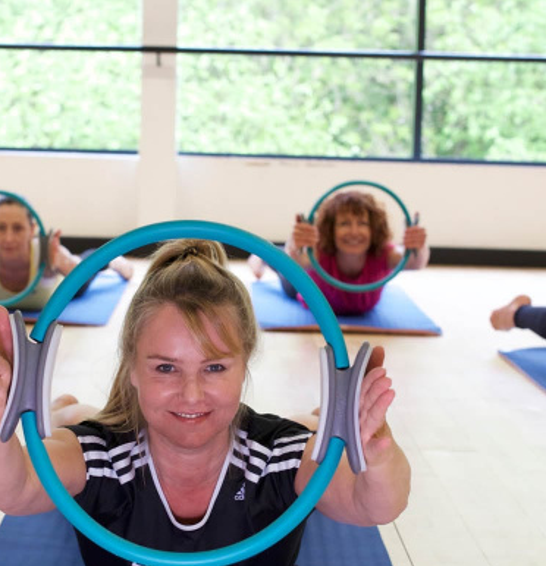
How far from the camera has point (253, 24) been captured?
25.3 ft

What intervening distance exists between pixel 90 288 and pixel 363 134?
7.57ft

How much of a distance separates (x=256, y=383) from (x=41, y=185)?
3798 millimetres

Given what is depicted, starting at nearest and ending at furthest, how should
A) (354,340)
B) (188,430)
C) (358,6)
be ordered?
(188,430) → (354,340) → (358,6)

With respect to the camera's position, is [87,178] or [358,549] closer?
[358,549]

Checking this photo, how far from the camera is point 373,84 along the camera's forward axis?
25.5ft

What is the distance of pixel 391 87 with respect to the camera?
25.5 feet

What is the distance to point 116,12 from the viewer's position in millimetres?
7660

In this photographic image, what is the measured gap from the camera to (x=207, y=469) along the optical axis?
2.13m

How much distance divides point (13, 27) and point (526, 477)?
17.1 feet

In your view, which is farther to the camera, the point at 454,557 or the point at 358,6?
the point at 358,6

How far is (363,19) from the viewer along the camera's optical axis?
7.73 meters

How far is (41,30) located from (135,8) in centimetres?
56

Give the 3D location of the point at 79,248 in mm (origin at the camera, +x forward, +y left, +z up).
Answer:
(7613, 1121, 201)

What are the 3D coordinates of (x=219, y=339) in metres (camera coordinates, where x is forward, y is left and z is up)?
(1.93, 0.08, -0.08)

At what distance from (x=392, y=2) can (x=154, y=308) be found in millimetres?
6085

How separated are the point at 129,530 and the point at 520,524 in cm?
110

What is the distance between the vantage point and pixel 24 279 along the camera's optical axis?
17.8 ft

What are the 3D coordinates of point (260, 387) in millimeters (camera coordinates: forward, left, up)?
(4145, 40, -330)

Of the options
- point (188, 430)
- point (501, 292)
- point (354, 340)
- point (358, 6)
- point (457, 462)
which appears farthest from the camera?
point (358, 6)

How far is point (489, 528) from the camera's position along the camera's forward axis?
2.84m

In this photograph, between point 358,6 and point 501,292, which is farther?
point 358,6

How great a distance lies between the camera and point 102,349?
4678mm
